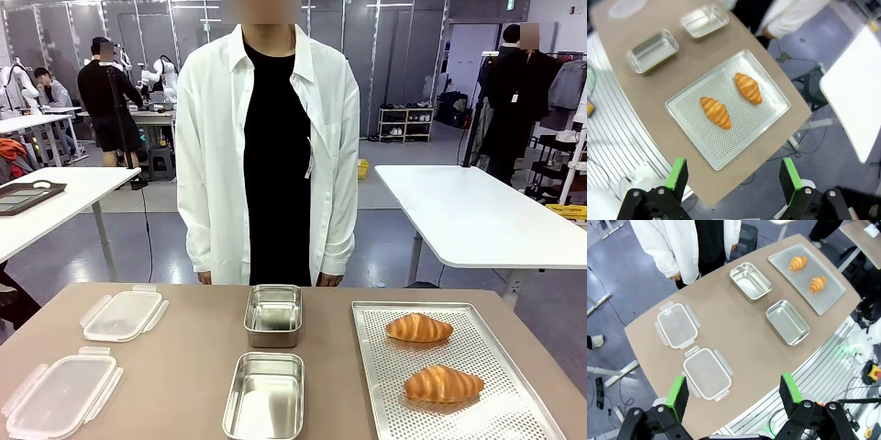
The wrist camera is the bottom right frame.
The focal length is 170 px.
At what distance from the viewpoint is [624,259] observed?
1821 mm

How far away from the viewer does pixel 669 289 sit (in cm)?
170.2

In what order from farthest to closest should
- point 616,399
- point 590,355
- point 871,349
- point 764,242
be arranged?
point 764,242 > point 590,355 > point 616,399 > point 871,349

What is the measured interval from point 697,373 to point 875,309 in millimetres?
2210

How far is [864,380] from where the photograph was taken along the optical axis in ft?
2.578

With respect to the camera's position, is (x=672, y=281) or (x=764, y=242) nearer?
(x=672, y=281)

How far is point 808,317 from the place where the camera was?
74.1 cm

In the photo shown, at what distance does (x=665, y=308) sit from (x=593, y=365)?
1530 mm

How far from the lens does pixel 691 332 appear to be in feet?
2.208

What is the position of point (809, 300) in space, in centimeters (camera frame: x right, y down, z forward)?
(38.0, -16.4, 76.9)

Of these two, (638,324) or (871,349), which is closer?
(638,324)

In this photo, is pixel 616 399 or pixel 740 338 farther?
pixel 616 399

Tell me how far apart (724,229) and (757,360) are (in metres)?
0.618

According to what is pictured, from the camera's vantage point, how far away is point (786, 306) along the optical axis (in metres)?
0.708

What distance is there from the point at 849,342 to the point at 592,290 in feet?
9.348

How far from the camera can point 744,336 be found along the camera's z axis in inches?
27.18

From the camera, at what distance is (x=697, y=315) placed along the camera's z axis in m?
0.703

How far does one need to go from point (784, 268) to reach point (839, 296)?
0.351 m

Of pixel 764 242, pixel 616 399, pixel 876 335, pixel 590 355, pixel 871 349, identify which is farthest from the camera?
pixel 764 242

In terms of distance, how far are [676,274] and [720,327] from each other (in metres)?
0.325

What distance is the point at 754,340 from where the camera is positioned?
0.688 m

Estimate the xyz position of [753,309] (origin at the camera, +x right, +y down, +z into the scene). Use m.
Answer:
(0.089, -0.104, 0.731)

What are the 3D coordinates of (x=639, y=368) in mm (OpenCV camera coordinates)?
(-924, 355, 1422)
